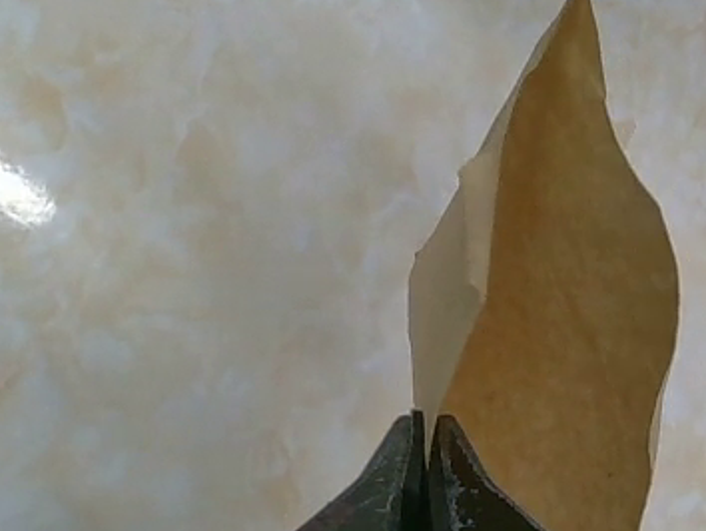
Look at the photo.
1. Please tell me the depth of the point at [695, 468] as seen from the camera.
429 millimeters.
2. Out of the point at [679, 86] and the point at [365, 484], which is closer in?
The point at [365, 484].
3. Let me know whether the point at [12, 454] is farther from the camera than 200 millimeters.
Yes.
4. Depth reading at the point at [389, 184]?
331 millimeters.
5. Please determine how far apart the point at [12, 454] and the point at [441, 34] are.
231 millimeters.
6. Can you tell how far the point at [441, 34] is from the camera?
338 millimeters.
